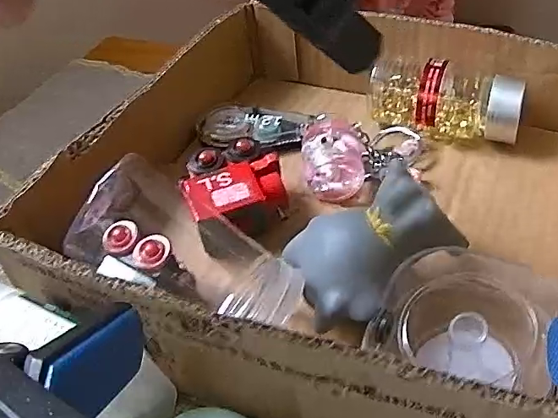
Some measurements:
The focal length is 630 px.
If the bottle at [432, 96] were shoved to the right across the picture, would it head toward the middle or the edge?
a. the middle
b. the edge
b
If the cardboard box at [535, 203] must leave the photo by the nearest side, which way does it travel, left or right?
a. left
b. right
b
